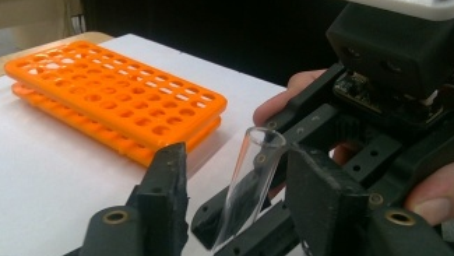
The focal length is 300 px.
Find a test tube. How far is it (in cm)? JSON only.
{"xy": [257, 181], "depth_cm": 11.2}
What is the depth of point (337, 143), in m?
0.161
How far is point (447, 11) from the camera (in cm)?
9.6
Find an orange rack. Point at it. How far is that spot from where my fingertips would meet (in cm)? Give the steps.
Where the fingertips would meet: at (234, 180), depth ≈ 11.2 cm
Orange rack: at (136, 107), depth ≈ 32.4 cm
Ahead = object depth - fingertip depth = 32.4 - 11.2 = 21.2 cm
Right of the fingertips ≈ -8.5 cm
Down from the fingertips ≈ -6.6 cm
Straight-line distance = sqrt(ahead^2 + right^2 + down^2) = sqrt(21.2^2 + (-8.5)^2 + (-6.6)^2) = 23.8 cm
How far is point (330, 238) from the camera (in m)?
0.075
